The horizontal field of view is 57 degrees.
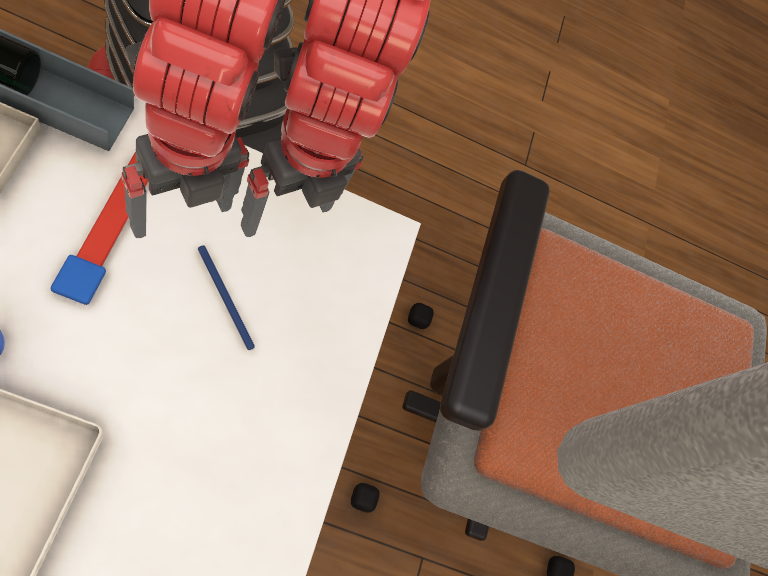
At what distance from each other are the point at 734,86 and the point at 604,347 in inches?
70.39

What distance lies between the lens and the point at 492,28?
2311 millimetres

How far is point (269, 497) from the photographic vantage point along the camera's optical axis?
2.929 feet

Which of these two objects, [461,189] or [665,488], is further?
[461,189]

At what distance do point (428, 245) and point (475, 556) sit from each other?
2.646ft

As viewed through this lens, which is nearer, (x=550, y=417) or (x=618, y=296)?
(x=550, y=417)

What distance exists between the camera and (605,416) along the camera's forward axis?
0.739 m

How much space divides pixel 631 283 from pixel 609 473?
697mm

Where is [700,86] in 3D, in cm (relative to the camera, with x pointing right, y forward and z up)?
(112.1, 252.0, 71.4)

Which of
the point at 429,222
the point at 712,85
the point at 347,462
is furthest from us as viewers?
the point at 712,85

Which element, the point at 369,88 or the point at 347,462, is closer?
the point at 369,88

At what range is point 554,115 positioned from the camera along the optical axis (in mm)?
2262

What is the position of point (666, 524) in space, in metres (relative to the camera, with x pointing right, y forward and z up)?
(0.303, 0.763, -0.254)

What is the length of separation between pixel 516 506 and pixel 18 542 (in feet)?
2.336

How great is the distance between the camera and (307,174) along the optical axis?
2.064 feet

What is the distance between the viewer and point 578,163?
2.224 metres

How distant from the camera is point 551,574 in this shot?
5.596 feet

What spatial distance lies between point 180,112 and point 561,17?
2202 millimetres

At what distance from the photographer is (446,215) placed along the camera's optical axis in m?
2.008

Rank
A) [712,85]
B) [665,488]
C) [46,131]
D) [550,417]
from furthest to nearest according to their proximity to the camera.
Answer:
[712,85] → [550,417] → [46,131] → [665,488]

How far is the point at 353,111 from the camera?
540 millimetres

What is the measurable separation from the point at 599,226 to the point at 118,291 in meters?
1.604

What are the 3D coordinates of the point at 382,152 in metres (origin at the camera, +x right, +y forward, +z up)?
(-0.004, 2.016, 0.384)
